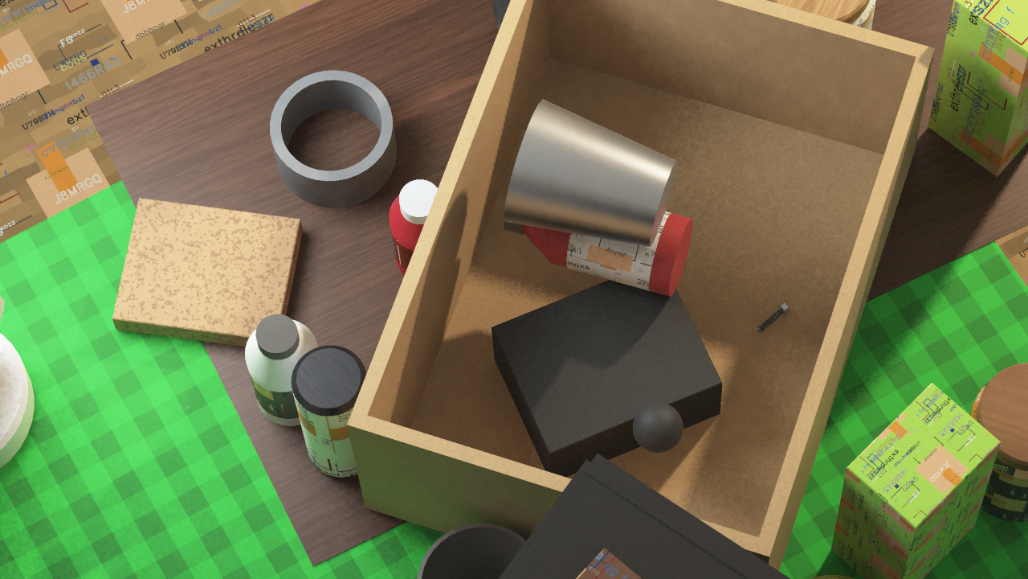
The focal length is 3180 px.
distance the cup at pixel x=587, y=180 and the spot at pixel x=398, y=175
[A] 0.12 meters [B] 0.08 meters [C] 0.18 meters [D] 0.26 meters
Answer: D
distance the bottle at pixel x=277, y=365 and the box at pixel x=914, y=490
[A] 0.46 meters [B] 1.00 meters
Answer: A
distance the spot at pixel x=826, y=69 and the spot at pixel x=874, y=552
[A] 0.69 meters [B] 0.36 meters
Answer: B
